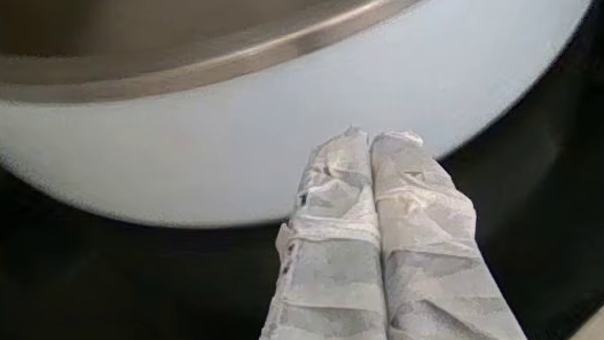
Checking: how far is the spot at [196, 302] from my camera right now?
A: 11.5 in
B: 23.8 in
C: 16.5 in
A
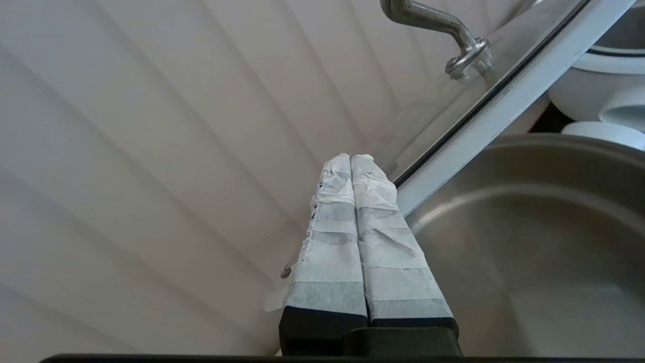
Checking: how far is the spot at [162, 255] from my camera right now?
A: 1.4 in
B: 3.0 in
C: 6.5 in
D: 14.1 in
D
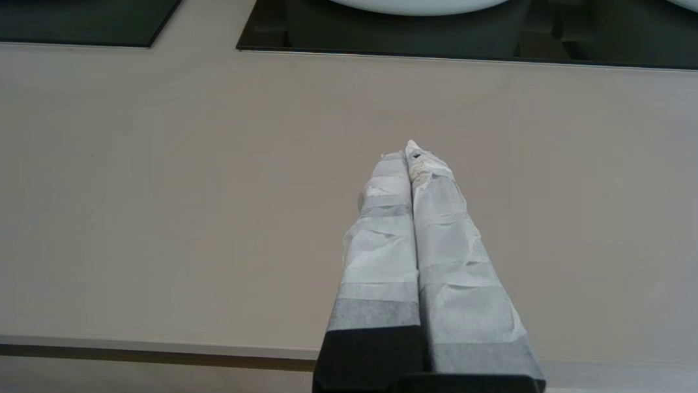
Checking: how far is the spot at [657, 78] from my camera right now?
A: 47.8 in
B: 7.0 in
C: 13.3 in
D: 25.2 in
C
